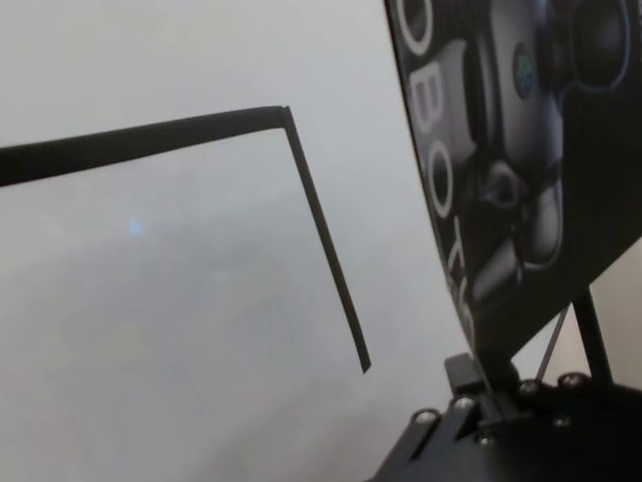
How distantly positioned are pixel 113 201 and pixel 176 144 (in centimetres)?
5.5

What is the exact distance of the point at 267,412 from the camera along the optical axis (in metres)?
0.39

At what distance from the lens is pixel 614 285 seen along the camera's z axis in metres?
1.37

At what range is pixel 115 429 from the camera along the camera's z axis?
0.30m

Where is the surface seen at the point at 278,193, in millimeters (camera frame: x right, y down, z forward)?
(-29, -32, 423)

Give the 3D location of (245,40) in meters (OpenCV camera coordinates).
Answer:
(-0.049, -0.129, 0.412)

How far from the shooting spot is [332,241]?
18.67 inches

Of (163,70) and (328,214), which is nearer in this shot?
(163,70)

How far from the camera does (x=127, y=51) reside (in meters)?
0.33

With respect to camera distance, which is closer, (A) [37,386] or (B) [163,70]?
(A) [37,386]

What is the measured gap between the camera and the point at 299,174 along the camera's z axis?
1.465 ft

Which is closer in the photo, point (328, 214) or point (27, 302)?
point (27, 302)

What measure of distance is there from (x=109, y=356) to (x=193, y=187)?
4.21 inches

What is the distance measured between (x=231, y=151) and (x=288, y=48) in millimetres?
106

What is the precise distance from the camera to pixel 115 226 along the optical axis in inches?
12.38

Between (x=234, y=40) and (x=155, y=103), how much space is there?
87 millimetres

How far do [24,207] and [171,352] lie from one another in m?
0.10

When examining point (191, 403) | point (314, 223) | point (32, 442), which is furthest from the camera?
point (314, 223)

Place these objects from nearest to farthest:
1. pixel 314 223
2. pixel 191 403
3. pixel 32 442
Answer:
1. pixel 32 442
2. pixel 191 403
3. pixel 314 223

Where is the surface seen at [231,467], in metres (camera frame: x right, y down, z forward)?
(-0.050, 0.128, 0.357)

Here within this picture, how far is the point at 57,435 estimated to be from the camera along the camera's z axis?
0.28 meters

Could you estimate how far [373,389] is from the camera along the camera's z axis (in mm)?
499

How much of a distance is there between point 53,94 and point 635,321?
1.37 metres
